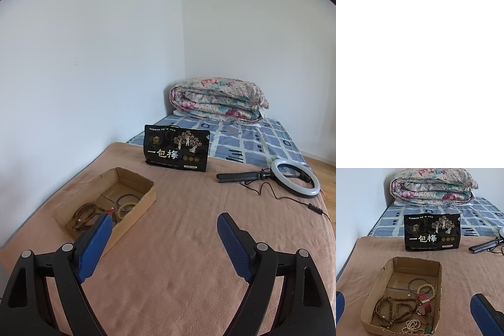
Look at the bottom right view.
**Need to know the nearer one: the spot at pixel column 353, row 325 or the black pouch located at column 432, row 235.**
spot at pixel column 353, row 325

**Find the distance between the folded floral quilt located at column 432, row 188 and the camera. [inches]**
47.8

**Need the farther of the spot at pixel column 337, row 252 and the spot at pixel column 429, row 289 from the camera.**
spot at pixel column 337, row 252

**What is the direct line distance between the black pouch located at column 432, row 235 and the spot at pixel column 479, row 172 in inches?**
54.7

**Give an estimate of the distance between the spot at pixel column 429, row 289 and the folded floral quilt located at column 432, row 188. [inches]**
39.1

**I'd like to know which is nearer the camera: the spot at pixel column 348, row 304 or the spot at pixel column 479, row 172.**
spot at pixel column 348, row 304

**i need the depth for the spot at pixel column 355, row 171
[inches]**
24.9

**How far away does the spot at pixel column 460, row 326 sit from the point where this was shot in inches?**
14.1

